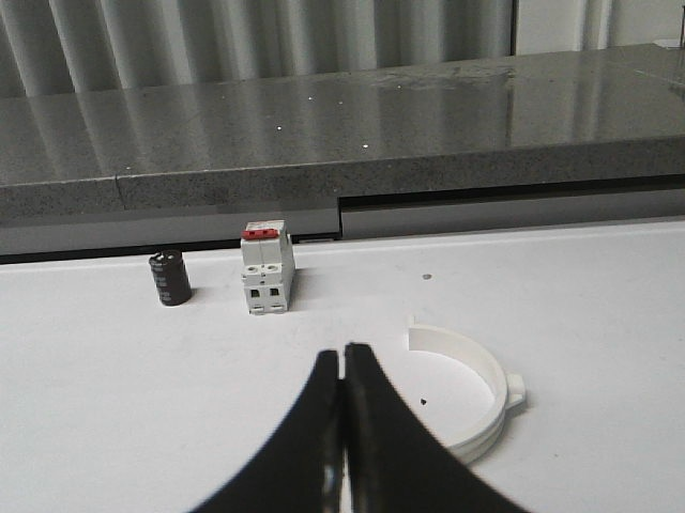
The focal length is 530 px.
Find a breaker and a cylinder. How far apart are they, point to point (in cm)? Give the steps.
Breaker: at (264, 239), depth: about 46.2 cm
Cylinder: at (167, 266), depth: about 48.7 cm
Gap across the image: about 9.6 cm
Depth gap = 48.7 - 46.2 = 2.5 cm
Total distance = sqrt(gap across the image^2 + depth gap^2) = sqrt(9.6^2 + 2.5^2) = 9.9 cm
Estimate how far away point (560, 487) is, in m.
0.296
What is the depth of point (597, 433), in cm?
32.7
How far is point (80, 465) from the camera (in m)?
0.341
